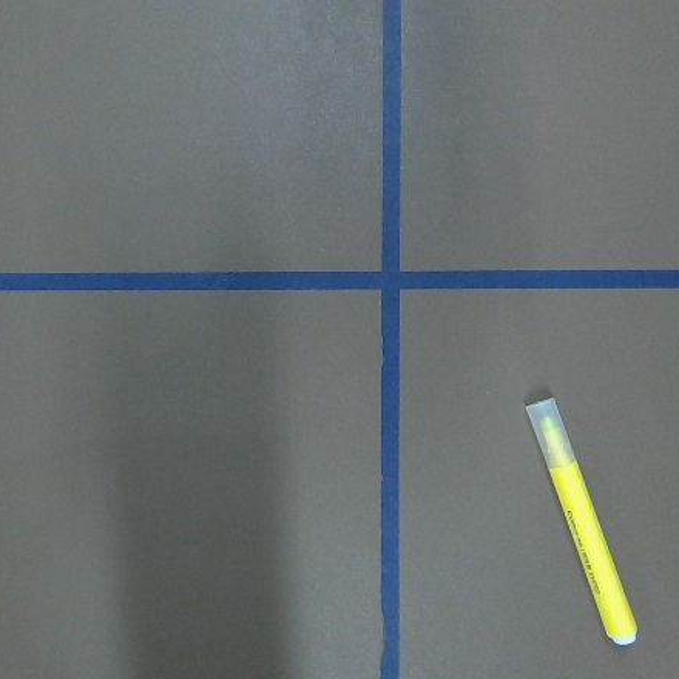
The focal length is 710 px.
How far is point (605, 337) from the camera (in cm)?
38.8
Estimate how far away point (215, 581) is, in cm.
39.4
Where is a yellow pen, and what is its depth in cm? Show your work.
Location: (547, 423)
Edges: (539, 402), (627, 644)
Size in the image = √((627 - 539)² + (644 - 402)²) = 258 px
True size ≈ 13.5 cm
Distance from the camera = focal length × true size / size in the image = 710 × 13.5 / 258 = 37.2 cm
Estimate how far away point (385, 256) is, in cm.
39.4
